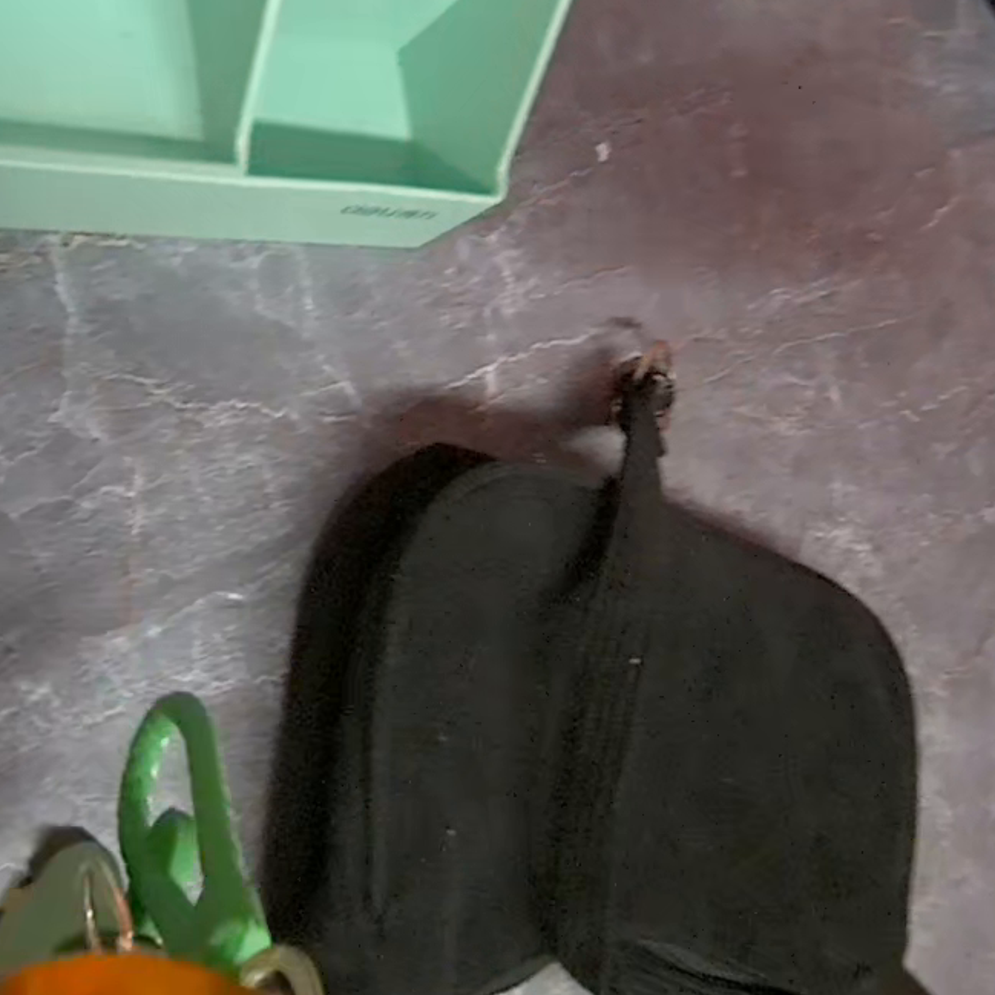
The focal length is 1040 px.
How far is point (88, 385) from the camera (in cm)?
26.3
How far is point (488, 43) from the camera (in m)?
0.298
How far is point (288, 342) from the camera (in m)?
0.300
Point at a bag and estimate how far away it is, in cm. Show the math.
Pixel: (595, 762)
Edges: (576, 978), (644, 365)
Size in the image = √((644 - 576)² + (978 - 365)²) = 617 px
Real size ≈ 18.0 cm
Depth = focal length × real size / size in the image = 1040 × 18.0 / 617 = 30.3 cm
